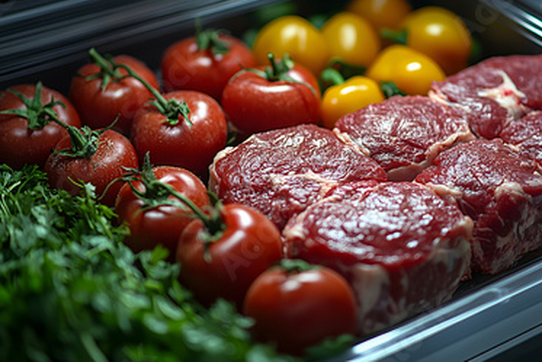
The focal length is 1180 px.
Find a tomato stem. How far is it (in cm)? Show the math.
Pixel: (180, 201)
Endpoints: (127, 169), (223, 231)
Size in pixels = sqrt((223 - 127)^2 + (231 - 169)^2) = 114 px
Actual size: about 6.0 cm
Depth = focal length * actual size / size in pixels = 1180 * 6.0 / 114 = 62.1 cm
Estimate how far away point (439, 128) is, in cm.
69.8
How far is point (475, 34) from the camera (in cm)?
82.2
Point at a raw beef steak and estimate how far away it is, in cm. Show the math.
Pixel: (385, 246)
Endpoints: (289, 221), (468, 268)
Size in pixels = sqrt((468 - 289)^2 + (268 - 221)^2) = 185 px
Actual size: about 9.6 cm
Depth = focal length * actual size / size in pixels = 1180 * 9.6 / 185 = 61.2 cm
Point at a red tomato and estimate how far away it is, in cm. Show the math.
Pixel: (301, 307)
Endpoints: (243, 308), (356, 307)
Size in pixels = sqrt((356 - 243)^2 + (308 - 307)^2) = 113 px
Actual size: about 5.4 cm
Depth = focal length * actual size / size in pixels = 1180 * 5.4 / 113 = 56.4 cm
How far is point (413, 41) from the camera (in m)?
0.81
